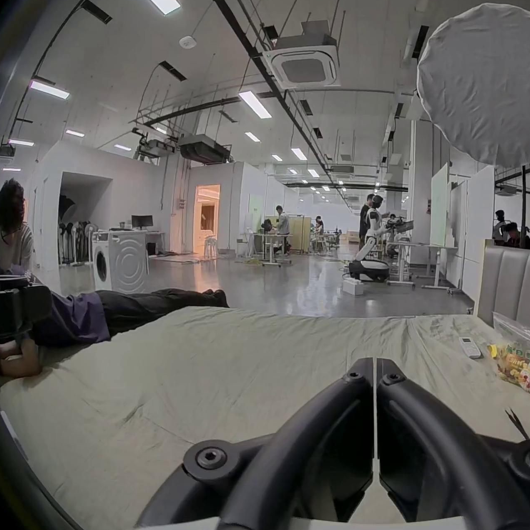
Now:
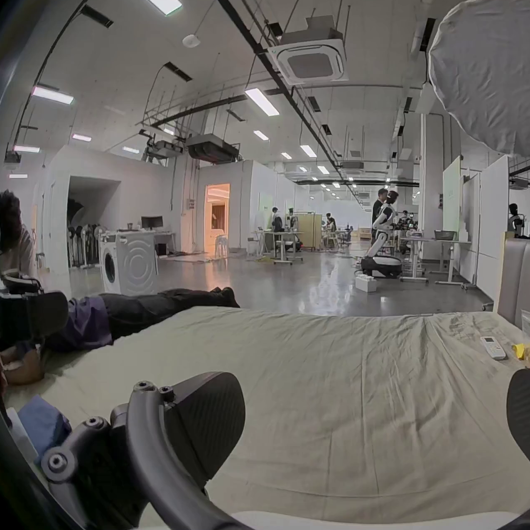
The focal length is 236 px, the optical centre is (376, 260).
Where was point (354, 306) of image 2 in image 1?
[341, 309]
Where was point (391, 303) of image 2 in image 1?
[378, 306]
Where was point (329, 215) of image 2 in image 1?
[319, 218]
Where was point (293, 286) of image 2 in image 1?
[281, 288]
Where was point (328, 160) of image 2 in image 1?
[318, 164]
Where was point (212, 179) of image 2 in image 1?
[203, 180]
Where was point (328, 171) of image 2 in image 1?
[318, 174]
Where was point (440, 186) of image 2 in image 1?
[428, 191]
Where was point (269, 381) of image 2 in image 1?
[261, 374]
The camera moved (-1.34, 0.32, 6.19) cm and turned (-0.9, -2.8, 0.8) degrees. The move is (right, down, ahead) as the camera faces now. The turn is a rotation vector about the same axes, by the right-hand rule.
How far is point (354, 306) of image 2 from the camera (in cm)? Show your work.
In image 1: (341, 309)
Lens distortion: small
Corrected for the turn = (341, 309) rotated by (0.9, 2.8, -0.8) degrees = (353, 305)
Shift in x = 353 − 354 = -1 px, too small to triangulate
Depth ≈ 265.0 cm
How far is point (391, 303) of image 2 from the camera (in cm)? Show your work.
In image 1: (378, 306)
Lens distortion: small
Corrected for the turn = (378, 306) rotated by (0.9, 2.8, -0.8) degrees = (390, 302)
Shift in x = 390 − 391 = -1 px, too small to triangulate
Depth ≈ 276.8 cm
